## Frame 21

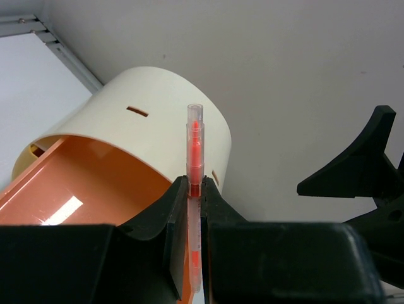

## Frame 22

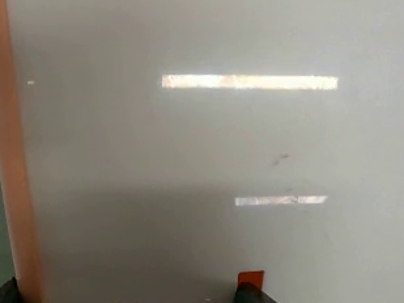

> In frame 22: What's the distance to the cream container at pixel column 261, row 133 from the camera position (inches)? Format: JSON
{"estimate_in": 4.8}
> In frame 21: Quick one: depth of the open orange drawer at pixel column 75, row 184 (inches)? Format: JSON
{"estimate_in": 9.3}
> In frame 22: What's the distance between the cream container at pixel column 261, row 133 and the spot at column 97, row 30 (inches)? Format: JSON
{"estimate_in": 1.7}
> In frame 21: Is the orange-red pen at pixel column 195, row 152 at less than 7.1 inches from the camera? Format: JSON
{"estimate": true}
